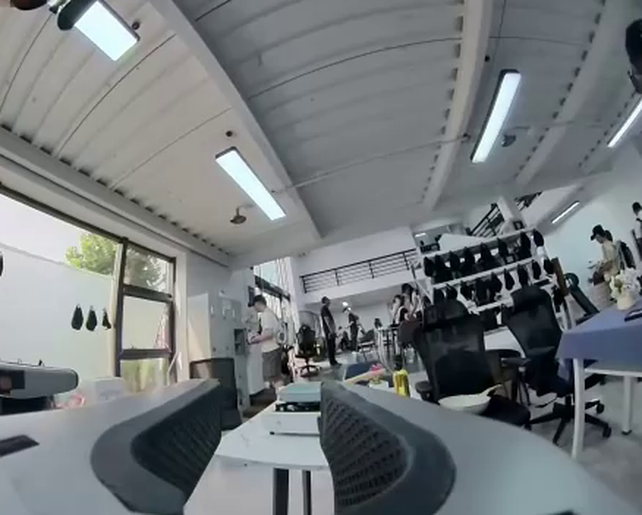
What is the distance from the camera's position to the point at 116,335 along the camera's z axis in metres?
1.995

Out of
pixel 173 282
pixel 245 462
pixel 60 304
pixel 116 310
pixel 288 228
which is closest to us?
pixel 245 462

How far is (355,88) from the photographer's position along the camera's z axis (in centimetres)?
189.8

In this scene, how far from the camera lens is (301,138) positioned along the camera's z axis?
232.5cm

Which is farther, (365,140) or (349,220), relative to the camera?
(349,220)

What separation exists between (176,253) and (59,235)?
6.269ft

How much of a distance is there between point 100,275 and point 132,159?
1622 millimetres

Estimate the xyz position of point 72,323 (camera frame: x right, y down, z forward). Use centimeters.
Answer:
(-280.1, 72.2, 148.9)

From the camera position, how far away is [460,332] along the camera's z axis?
5.406ft

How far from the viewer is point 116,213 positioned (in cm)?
217.1

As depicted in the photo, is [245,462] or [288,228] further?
[288,228]

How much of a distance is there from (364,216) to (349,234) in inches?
16.98

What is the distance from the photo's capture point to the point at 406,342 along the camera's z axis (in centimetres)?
443.0

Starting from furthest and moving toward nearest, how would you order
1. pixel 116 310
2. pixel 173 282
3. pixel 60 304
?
1. pixel 173 282
2. pixel 116 310
3. pixel 60 304

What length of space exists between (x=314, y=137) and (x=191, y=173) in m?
1.487

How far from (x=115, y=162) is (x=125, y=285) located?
174.0cm

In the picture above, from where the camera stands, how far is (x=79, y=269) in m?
1.749

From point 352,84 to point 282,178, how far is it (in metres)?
1.234

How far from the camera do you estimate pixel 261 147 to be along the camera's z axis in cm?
203.1

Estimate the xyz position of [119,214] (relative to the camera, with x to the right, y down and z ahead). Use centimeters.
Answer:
(-265.6, -65.4, 222.1)

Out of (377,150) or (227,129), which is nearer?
(227,129)

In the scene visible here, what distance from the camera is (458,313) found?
169.2cm

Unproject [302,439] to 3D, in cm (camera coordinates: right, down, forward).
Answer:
(-3.3, 62.5, 63.3)
